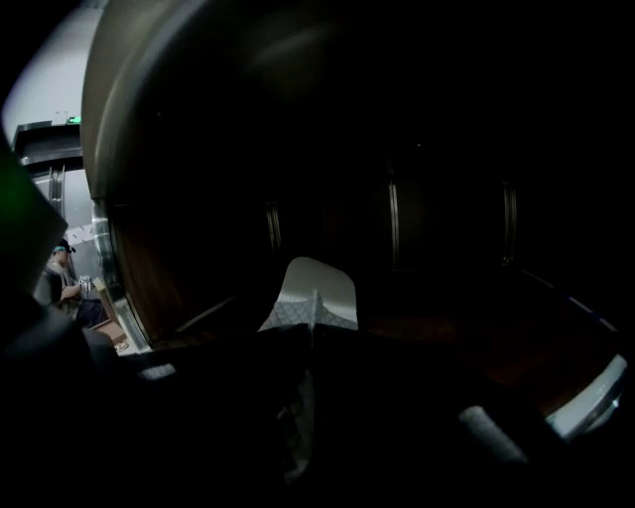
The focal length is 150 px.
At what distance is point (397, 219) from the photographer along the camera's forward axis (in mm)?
350

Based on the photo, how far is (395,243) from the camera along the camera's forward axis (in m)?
0.36

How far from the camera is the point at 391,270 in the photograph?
38.0 centimetres

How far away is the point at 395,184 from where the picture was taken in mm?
332

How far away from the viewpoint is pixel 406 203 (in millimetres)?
334

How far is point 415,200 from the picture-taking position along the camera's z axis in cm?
32.5
